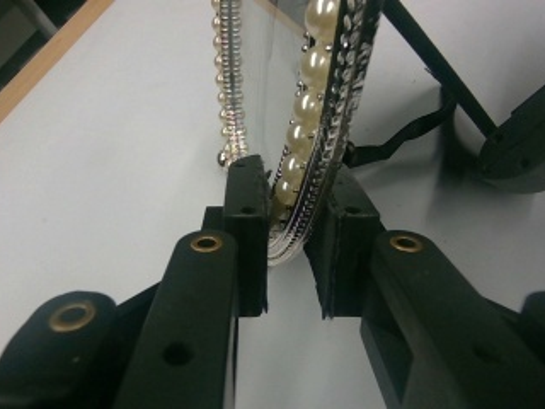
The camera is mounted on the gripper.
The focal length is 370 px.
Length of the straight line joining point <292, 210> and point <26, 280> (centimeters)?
~18.5 centimeters

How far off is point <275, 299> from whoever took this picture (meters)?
~0.157 meters

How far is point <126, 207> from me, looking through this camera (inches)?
~8.3 inches

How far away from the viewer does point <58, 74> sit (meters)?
~0.330 meters

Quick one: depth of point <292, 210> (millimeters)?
~93 millimeters

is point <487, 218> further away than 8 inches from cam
No

